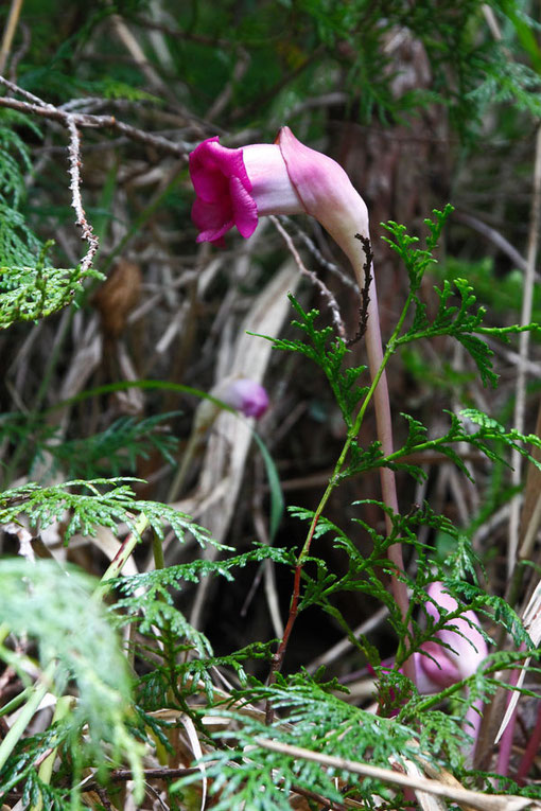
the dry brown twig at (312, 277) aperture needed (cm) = 0.2
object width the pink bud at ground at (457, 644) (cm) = 1.7
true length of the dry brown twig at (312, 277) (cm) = 3.8
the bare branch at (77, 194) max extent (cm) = 3.5
